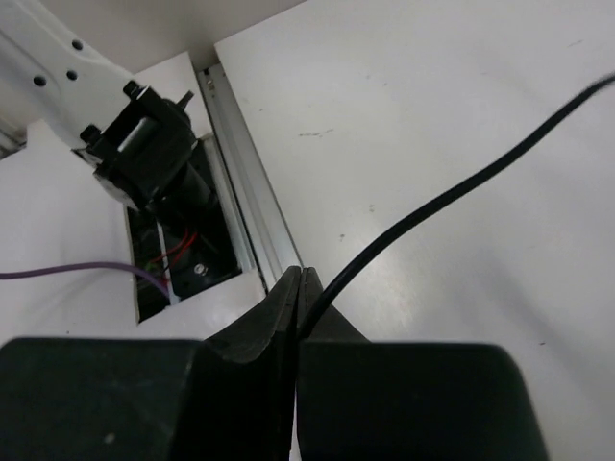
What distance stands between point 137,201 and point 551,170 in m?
0.372

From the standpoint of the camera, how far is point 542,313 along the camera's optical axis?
28.9 cm

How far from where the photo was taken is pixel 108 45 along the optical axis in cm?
53.4

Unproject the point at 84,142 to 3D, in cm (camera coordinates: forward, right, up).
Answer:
(27.1, -16.8, 6.2)

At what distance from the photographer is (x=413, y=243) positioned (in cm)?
34.3

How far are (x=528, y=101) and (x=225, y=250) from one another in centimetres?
35.0

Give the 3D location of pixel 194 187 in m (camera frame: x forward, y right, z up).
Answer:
(0.373, -0.120, 0.040)

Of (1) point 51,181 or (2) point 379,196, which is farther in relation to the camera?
(1) point 51,181

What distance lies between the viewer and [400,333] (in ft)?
1.006

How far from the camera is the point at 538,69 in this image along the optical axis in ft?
1.336

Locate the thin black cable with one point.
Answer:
(432, 206)

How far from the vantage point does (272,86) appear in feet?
1.626

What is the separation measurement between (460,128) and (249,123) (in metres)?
0.249

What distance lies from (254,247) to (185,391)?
0.359 metres

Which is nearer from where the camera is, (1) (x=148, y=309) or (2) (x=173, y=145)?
(2) (x=173, y=145)

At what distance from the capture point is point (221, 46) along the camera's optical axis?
572 mm

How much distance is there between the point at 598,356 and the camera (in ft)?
0.874

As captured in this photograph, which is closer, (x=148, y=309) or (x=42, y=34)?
(x=42, y=34)
